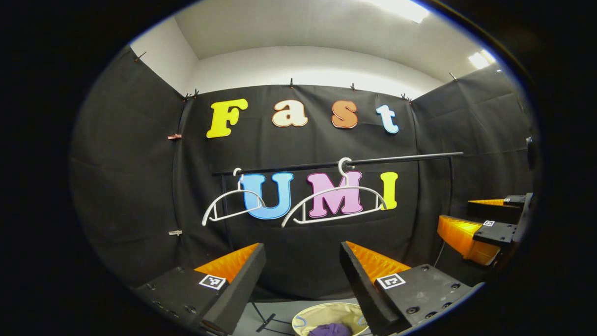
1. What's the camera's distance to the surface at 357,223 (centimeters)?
85.5 centimeters
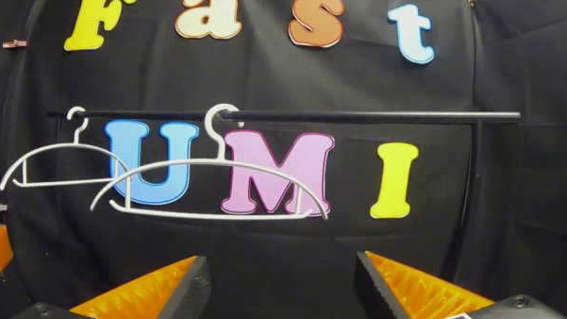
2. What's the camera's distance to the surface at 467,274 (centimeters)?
94.3 centimeters
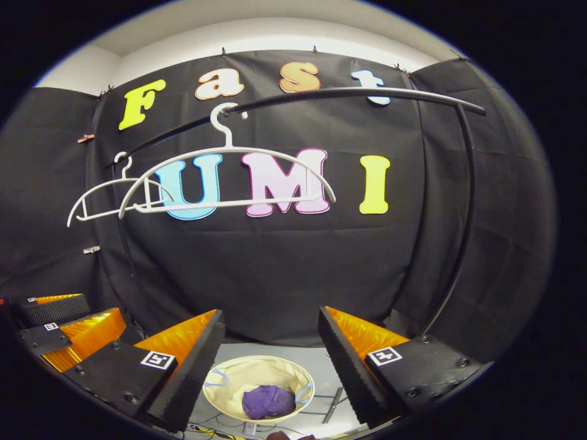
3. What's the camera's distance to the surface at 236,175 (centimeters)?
75.5 centimeters
